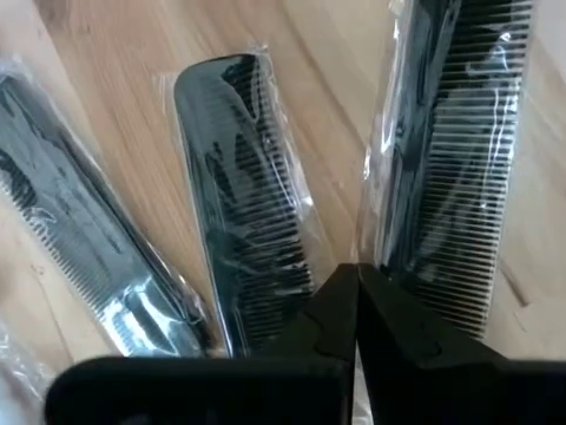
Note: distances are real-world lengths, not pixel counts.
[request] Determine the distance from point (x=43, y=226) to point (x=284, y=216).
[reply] It comes to 8.1 cm.
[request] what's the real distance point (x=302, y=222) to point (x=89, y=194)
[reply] Best guess: 6.9 cm.
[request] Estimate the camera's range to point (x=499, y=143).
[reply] I'd estimate 9.0 cm.
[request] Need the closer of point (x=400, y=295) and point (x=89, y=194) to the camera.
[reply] That's point (x=400, y=295).
